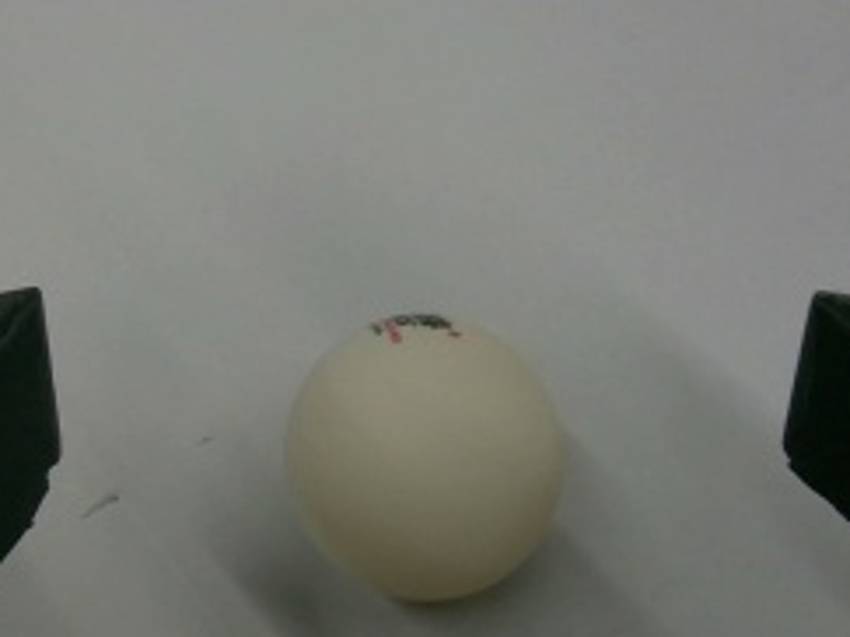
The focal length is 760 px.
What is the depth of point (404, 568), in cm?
9.8
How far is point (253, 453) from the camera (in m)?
0.126
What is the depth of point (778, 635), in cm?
11.5
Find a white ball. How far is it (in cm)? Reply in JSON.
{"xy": [425, 449], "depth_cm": 9.2}
